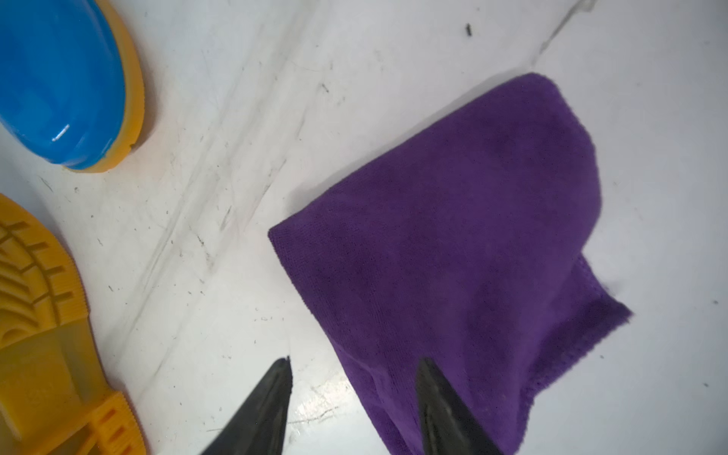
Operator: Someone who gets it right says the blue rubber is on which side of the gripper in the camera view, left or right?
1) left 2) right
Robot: 1)
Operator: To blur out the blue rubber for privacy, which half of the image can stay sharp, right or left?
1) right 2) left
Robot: 1)
